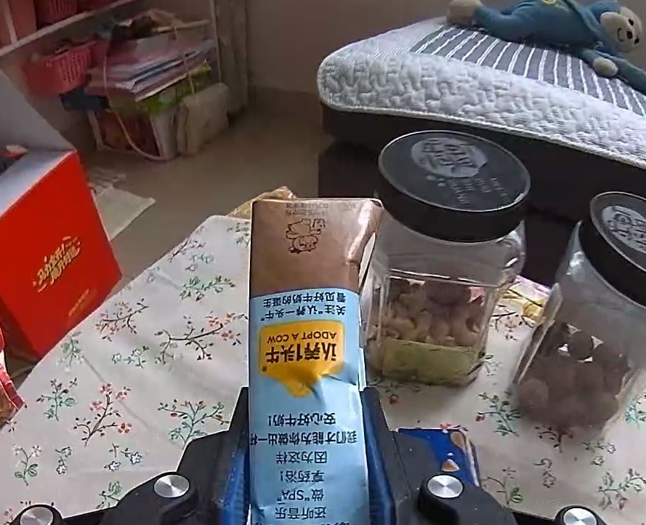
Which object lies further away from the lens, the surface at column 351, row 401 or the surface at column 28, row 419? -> the surface at column 28, row 419
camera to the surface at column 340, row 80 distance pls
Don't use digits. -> five hundred eighty-five millimetres
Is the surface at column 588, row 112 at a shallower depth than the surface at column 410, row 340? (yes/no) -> no
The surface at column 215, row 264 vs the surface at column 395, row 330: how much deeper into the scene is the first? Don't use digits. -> one hundred twenty-eight millimetres
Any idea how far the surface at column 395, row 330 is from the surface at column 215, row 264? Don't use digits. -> two hundred eight millimetres
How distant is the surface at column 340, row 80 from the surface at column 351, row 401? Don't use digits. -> five hundred sixty-nine millimetres
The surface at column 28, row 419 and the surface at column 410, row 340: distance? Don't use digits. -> three hundred nineteen millimetres
